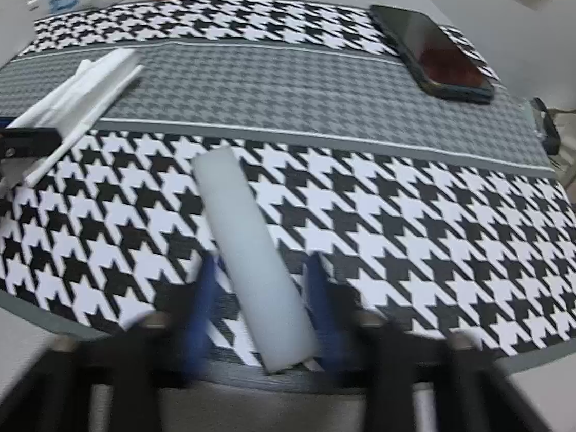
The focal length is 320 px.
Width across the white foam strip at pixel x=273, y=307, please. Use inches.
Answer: 0.9 inches
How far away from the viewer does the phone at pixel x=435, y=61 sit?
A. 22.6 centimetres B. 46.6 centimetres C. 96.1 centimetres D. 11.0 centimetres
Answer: A
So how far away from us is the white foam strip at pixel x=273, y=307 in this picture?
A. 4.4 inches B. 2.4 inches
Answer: A
